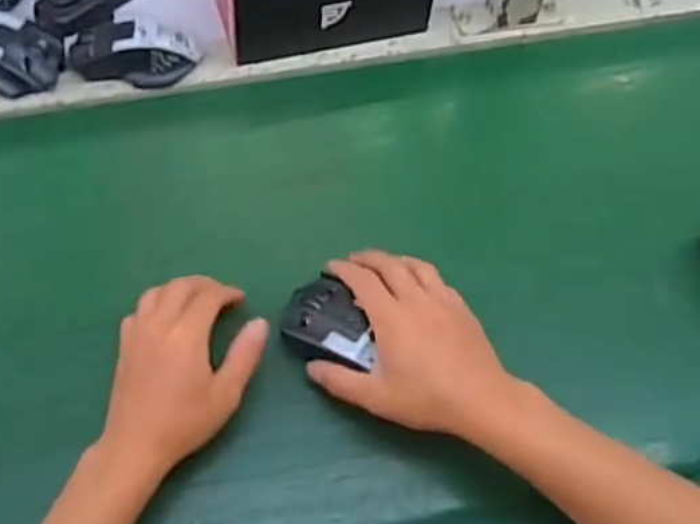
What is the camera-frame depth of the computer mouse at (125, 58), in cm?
71.5
